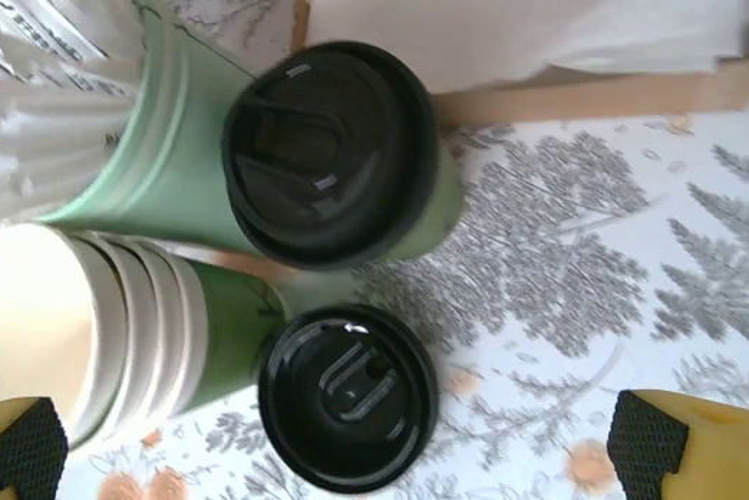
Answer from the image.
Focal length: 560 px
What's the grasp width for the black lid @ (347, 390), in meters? 0.086
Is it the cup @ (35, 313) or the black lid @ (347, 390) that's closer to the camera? cup
